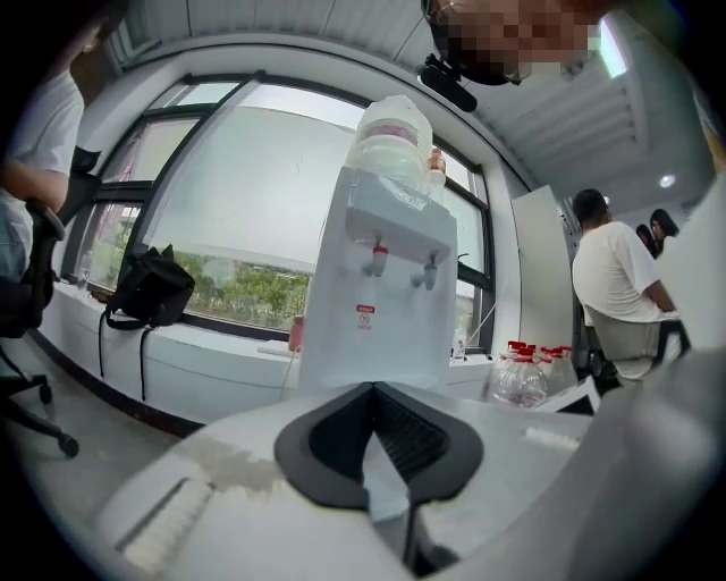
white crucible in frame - no
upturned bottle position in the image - (390,141)
